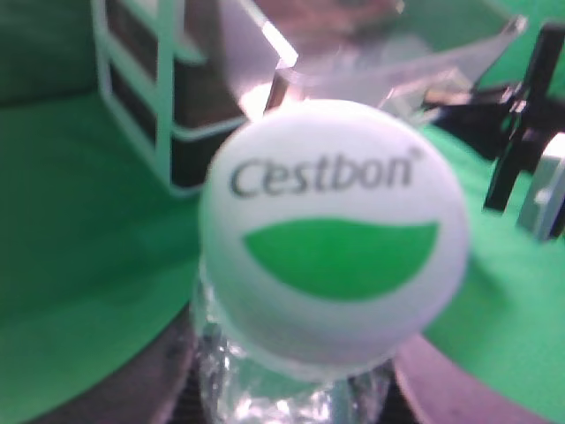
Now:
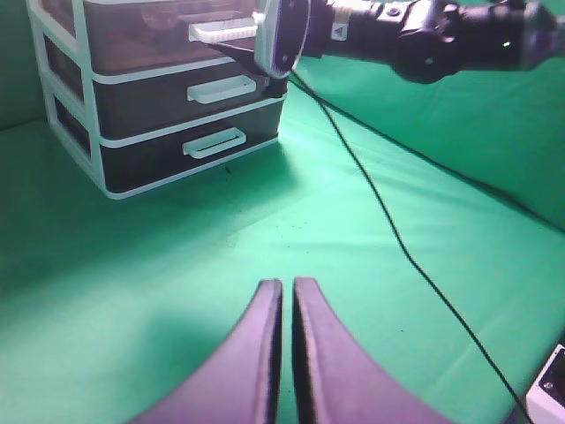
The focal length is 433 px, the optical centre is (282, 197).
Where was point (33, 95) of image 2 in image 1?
[83, 63]
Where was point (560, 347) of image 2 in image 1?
out of view
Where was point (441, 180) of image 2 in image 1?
hidden
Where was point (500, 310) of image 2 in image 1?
out of view
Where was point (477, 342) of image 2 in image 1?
out of view
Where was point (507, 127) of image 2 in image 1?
out of view
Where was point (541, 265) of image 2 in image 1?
out of view
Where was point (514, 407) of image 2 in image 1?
out of view
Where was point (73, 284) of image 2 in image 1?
[119, 296]
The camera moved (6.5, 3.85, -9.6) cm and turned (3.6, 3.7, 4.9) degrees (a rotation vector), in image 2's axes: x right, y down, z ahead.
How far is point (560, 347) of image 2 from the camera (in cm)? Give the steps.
Match in image 1: out of view, so can't triangulate
Depth ≈ 57.2 cm
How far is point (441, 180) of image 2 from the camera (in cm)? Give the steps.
Match in image 1: hidden, so can't triangulate
Depth ≈ 82.6 cm
